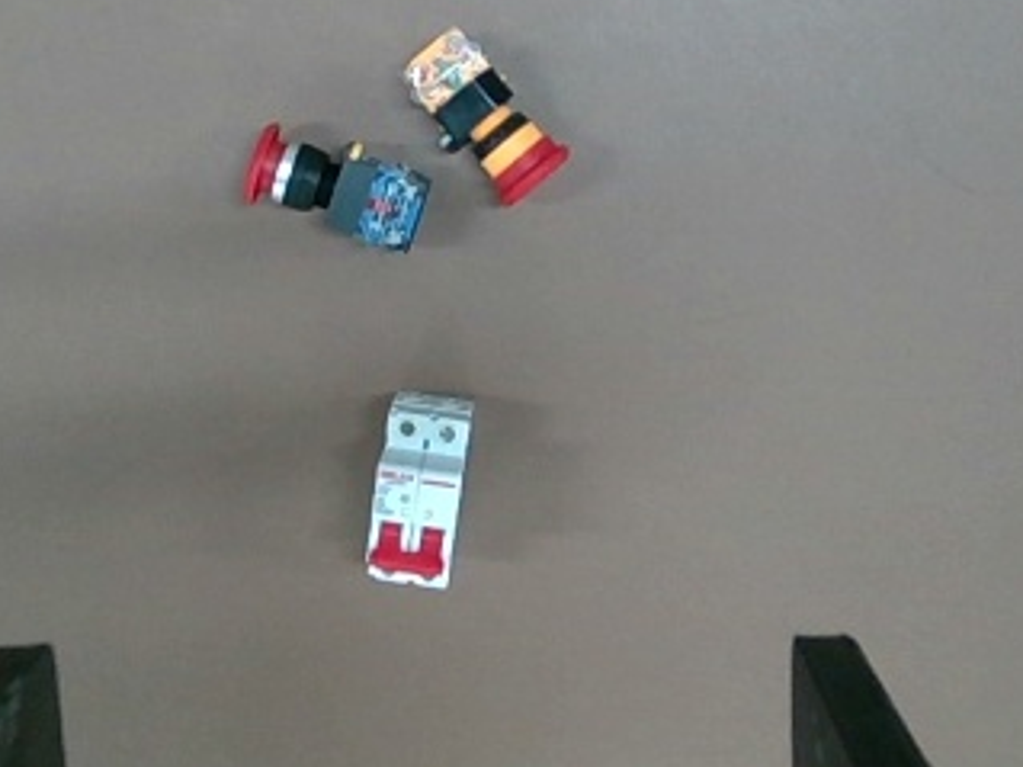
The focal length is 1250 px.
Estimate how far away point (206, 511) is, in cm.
58.5
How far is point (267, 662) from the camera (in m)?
0.59
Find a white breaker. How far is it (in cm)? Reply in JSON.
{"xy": [418, 486], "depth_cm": 51.8}
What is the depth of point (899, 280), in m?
0.56
